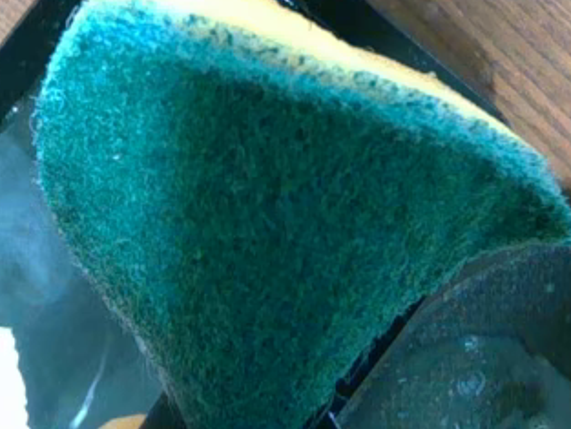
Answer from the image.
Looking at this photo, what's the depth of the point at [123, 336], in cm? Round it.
Around 26cm.

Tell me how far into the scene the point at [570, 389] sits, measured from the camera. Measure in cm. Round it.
Around 30cm.

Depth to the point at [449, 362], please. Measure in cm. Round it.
Around 29cm.

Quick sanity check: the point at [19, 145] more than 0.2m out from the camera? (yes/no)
Yes.

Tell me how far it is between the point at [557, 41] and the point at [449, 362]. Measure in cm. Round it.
Around 16cm.

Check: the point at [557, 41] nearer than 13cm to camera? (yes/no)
No.

